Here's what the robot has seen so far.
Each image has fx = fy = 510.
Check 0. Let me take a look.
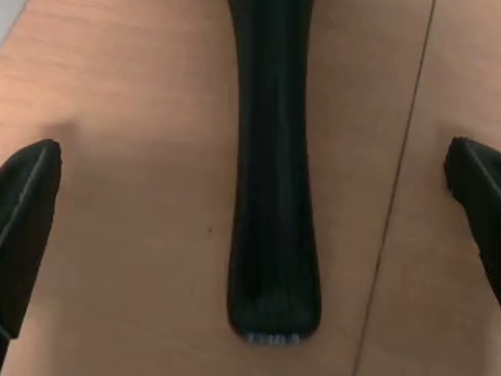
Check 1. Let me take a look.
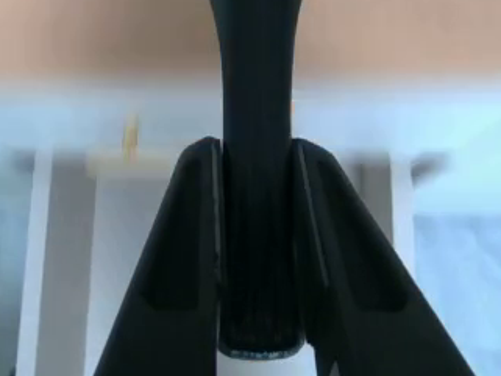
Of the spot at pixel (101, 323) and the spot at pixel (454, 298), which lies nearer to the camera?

I'd say the spot at pixel (101, 323).

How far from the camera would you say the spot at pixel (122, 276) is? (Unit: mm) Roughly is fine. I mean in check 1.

It's roughly 616 mm from the lens.

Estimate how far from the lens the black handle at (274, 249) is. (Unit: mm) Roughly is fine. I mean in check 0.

About 133 mm.

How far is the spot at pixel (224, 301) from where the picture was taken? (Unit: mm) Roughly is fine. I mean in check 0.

About 140 mm.

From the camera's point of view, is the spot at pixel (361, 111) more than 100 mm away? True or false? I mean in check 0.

true

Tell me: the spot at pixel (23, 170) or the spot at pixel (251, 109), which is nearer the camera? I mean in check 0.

The spot at pixel (23, 170), by the look of it.

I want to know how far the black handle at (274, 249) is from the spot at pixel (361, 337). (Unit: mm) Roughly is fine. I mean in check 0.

roughly 35 mm

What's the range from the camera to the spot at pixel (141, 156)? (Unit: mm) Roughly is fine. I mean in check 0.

Somewhere near 148 mm.

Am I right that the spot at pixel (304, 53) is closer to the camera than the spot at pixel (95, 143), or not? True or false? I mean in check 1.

true

